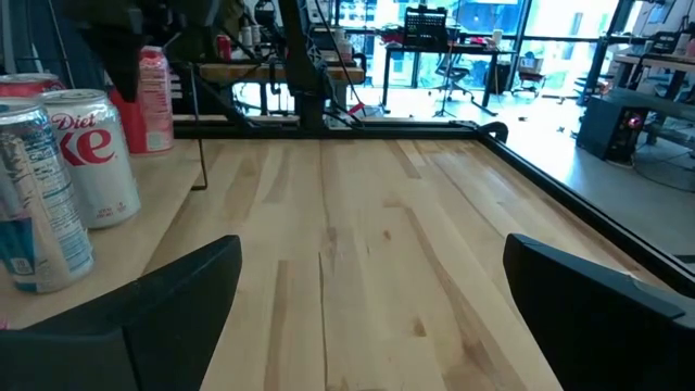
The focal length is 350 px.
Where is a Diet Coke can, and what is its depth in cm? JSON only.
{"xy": [83, 113], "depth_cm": 29.1}
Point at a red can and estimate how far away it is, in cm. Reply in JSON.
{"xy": [225, 49], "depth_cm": 187.0}
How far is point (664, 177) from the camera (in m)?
3.00
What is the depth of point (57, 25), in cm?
52.5
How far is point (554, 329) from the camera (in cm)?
8.4
